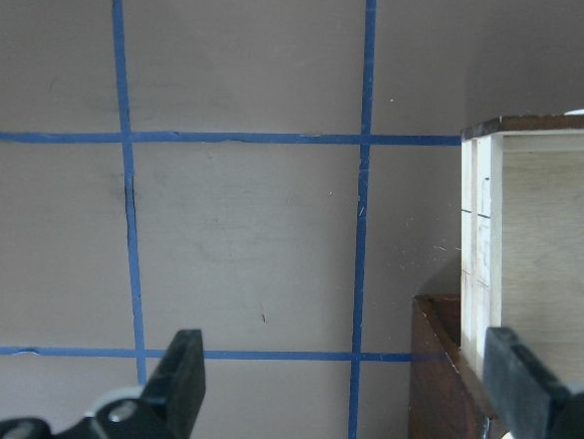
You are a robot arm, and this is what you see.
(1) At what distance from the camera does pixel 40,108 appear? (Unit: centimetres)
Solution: approx. 47.4 cm
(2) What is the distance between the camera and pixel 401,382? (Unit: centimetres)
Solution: approx. 52.0 cm
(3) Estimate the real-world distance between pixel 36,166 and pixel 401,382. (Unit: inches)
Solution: approx. 17.7 in
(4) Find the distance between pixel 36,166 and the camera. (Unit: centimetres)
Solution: approx. 48.6 cm
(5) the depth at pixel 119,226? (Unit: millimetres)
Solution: approx. 496 mm
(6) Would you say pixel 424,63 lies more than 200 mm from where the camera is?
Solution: yes
